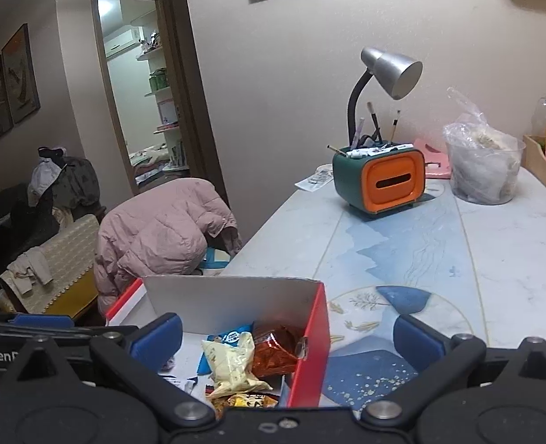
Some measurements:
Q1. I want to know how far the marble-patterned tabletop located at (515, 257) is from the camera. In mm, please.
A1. Around 481 mm.

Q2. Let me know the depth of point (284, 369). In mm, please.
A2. The depth is 344 mm.

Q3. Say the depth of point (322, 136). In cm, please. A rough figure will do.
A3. 121 cm or so.

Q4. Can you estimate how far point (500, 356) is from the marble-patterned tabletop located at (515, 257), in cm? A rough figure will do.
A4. 56 cm

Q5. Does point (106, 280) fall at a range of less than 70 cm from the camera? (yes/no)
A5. No.

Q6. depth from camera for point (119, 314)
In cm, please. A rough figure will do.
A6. It's roughly 40 cm from the lens.

